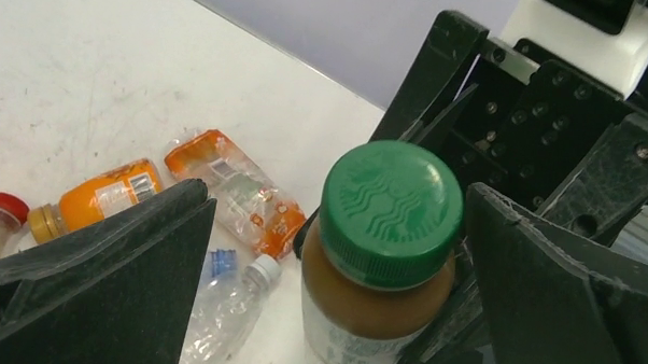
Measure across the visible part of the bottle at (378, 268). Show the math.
True span ≈ 4.7 cm
Edge pixels: (302, 258), (453, 278)
Apparent span = √((453 − 302)² + (278 − 258)²) = 152 px
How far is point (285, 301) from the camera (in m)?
0.507
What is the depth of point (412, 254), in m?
0.117
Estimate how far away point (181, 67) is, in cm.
64.4
